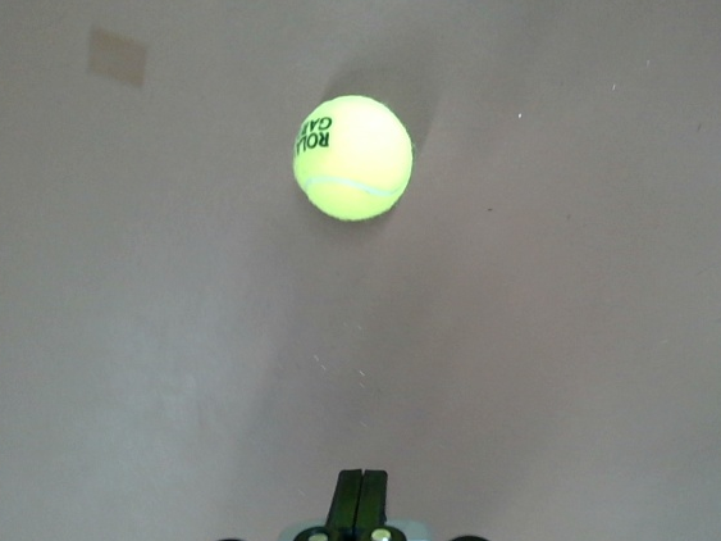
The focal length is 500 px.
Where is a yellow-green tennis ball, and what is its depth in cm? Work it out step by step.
Location: (352, 146)
Edge pixels: (352, 96), (352, 219)
Size in the image = 219 - 96 = 123 px
Real size ≈ 6.5 cm
Depth = focal length · real size / size in the image = 500 · 6.5 / 123 = 26.4 cm
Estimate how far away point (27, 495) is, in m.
0.396
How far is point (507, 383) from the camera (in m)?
0.400
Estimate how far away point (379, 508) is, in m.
0.136
